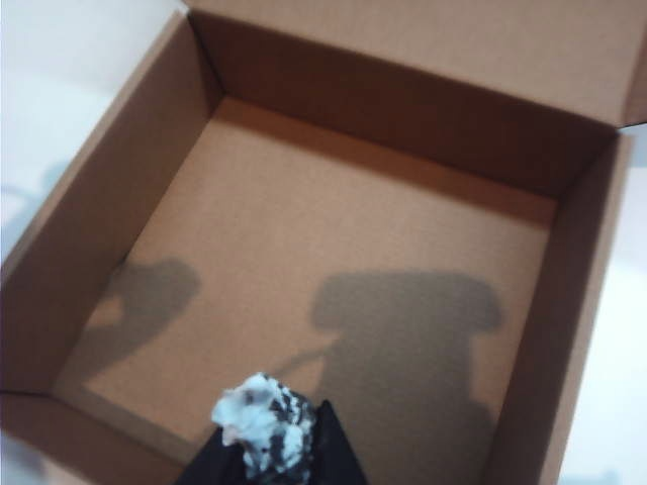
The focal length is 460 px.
Prompt: Roughly how far is the paper ball at [265, 422] from the point at [583, 457] in the actual scene in cm?
Response: Taking depth into account, the paper ball at [265, 422] and the point at [583, 457] are 17.0 centimetres apart.

Prompt: At what distance from the camera does the paper ball at [265, 422] appear in cm?
Response: The camera is separated from the paper ball at [265, 422] by 8.7 centimetres.

Prompt: what depth is the point at [238, 296] at
[cm]
Response: Measured from the camera, the point at [238, 296] is 23.0 centimetres away.

Prompt: distance from camera to the point at [310, 284] in cm?
Response: From where the picture was taken, the point at [310, 284] is about 22.9 centimetres away.

Prompt: Does the point at [525, 279] sit beyond the 40 centimetres mark from the camera? Answer yes or no.
Response: No.

Prompt: What is the distance between the camera and the point at [169, 223] in cm?
Response: From the lens, the point at [169, 223] is about 24.7 centimetres away.

Prompt: From the viewpoint of this shot, is the point at [371, 72] under 13 centimetres away? Answer yes or no.
Response: No.

